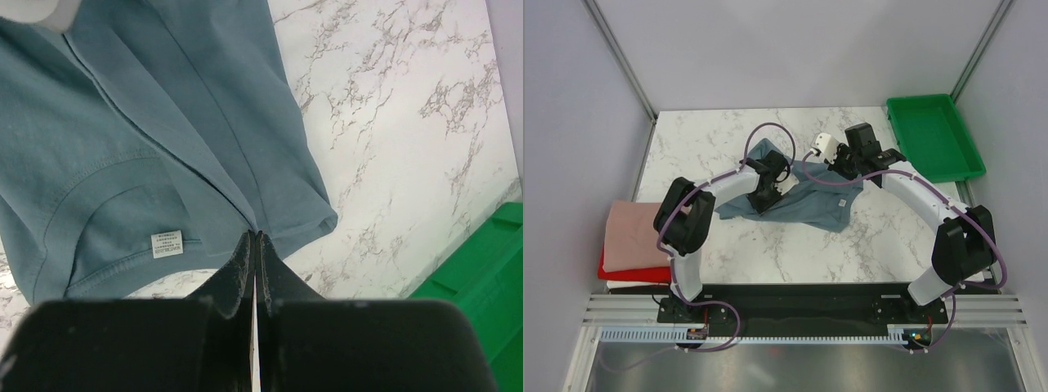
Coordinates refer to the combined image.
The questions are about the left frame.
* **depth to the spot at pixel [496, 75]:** 39.5 centimeters
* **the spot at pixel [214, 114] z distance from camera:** 26.7 centimeters
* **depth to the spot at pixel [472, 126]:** 39.3 centimeters
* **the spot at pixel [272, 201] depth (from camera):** 29.1 centimeters
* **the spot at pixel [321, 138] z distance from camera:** 31.6 centimeters
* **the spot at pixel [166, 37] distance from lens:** 24.7 centimeters
